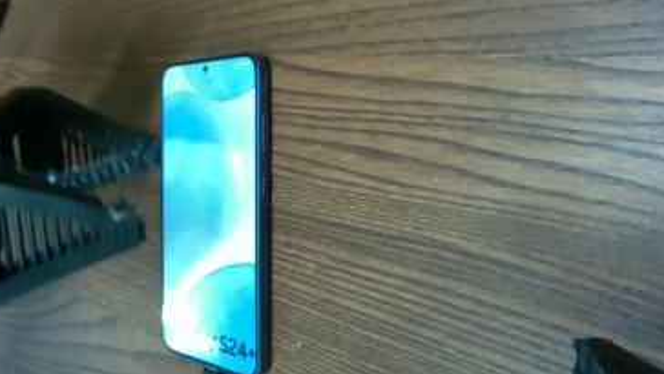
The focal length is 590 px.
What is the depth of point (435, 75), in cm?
23.3
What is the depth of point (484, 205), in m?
0.220
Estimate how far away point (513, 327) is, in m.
0.212
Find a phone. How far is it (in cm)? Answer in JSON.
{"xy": [216, 139], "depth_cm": 30.0}
